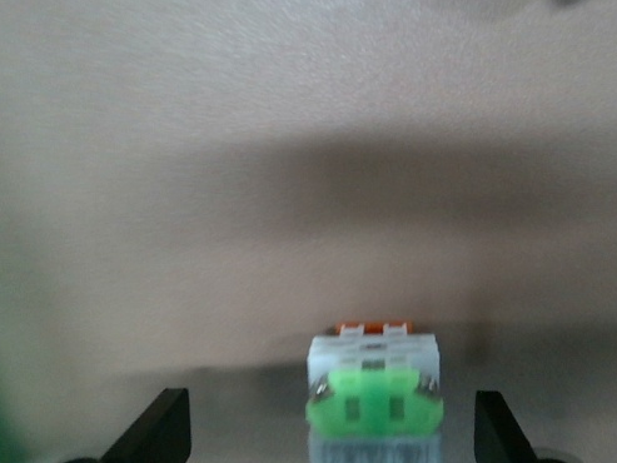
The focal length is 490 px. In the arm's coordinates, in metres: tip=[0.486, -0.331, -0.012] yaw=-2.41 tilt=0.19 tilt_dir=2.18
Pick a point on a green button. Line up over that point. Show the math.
Green button: pixel (376, 407)
Going straight down, the gripper lands at: (333, 401)
Offset right in the picture: about 0.014 m
Offset up in the picture: about 0.021 m
Picture right, in the arm's axes = (cos(yaw), sin(yaw)) = (cos(-2.41), sin(-2.41)) = (-0.744, -0.668)
Picture up, in the arm's axes = (-sin(yaw), cos(yaw)) = (0.668, -0.744)
Move = offset right * picture right + offset up * picture up = 0.014 * (-0.744, -0.668) + 0.021 * (0.668, -0.744) = (0.004, -0.025) m
New position = tip + move = (0.486, -0.331) + (0.004, -0.025) = (0.490, -0.356) m
Length of the move = sqrt(0.004^2 + (-0.025)^2) = 0.025 m
Lined up before moving (within 0.02 m)? 0.025 >= 0.02, so no
